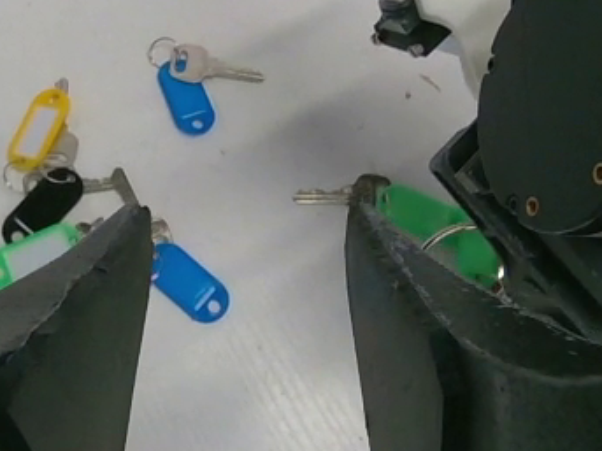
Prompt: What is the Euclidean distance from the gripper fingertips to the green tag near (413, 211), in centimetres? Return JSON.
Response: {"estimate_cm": 23}

